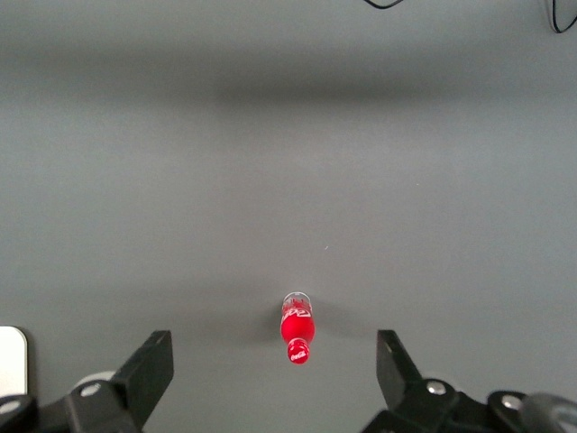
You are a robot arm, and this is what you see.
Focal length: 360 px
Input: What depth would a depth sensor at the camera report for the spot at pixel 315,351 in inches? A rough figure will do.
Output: Its depth is about 26 in.
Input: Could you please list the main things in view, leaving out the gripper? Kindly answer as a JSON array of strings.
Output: ["small red and clear bottle", "grey surface", "black cables", "white object with rounded corners"]
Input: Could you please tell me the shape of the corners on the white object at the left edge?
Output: Rounded
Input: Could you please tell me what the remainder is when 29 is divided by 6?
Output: The remainder is 5.
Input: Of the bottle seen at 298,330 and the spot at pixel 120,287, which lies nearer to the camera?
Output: Going with the bottle seen at 298,330.
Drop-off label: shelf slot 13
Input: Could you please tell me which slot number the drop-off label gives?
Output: Slot 13
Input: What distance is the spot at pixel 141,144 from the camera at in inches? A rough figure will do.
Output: Depth: 24 in.
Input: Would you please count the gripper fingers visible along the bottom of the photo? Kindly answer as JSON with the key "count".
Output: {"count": 2}
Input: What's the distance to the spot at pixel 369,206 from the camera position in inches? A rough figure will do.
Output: Close to 25 in.
